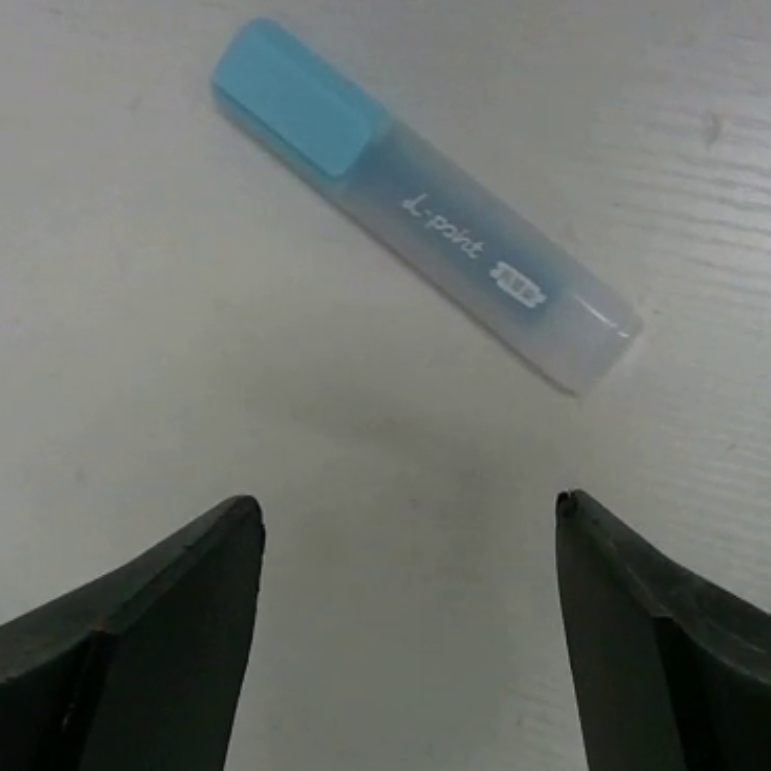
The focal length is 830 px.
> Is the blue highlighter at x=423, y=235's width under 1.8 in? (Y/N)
Y
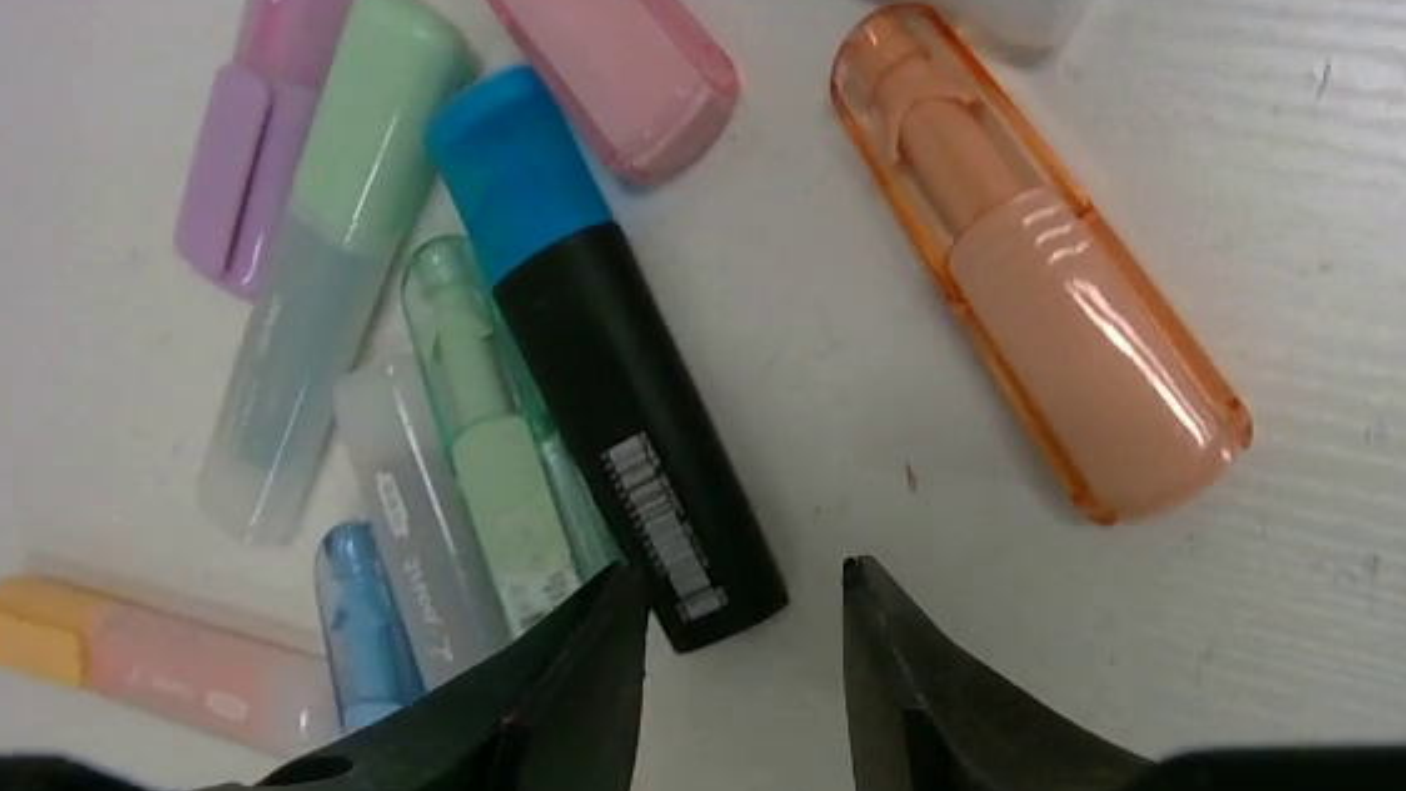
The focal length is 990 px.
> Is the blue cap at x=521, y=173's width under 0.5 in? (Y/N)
N
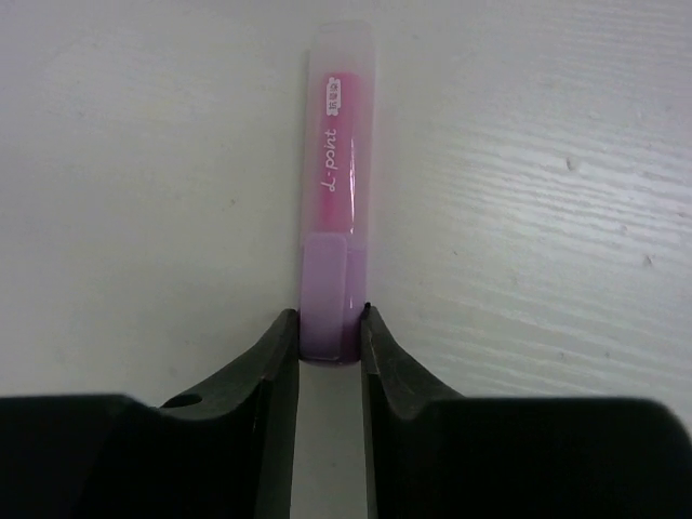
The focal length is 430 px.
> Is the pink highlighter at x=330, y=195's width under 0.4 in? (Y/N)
N
